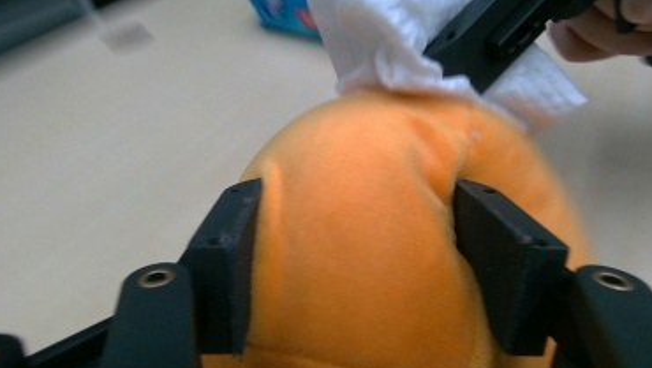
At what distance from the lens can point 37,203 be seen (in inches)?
9.73

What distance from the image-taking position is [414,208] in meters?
0.087

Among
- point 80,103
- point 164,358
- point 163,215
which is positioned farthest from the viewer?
point 80,103

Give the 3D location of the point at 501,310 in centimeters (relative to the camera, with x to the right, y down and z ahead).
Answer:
(3.5, 2.6, 7.7)

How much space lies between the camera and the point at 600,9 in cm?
15.2

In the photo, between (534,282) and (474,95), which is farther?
(474,95)

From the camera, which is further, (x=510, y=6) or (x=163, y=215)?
(x=163, y=215)

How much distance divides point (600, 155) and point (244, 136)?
0.745 ft

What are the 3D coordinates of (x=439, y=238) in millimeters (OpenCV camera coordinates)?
(26, 12, 87)

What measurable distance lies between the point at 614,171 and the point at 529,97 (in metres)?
0.144

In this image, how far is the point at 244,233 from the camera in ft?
0.254

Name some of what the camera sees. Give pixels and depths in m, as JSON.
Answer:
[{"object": "orange plush toy", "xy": [374, 261], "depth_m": 0.083}]

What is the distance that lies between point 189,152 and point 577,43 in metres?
0.234

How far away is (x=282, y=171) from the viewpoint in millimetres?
96

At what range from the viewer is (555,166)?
0.735ft

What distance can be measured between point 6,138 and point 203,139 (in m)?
0.173

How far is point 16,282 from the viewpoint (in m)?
0.205

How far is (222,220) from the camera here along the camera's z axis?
79mm
